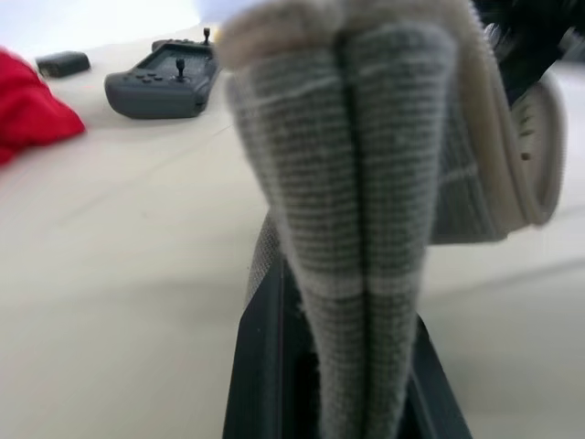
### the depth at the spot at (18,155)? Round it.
32 cm

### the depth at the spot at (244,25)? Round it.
5 cm

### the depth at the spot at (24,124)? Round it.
31 cm

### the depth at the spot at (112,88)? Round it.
36 cm

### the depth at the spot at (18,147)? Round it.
32 cm

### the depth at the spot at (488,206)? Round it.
9 cm

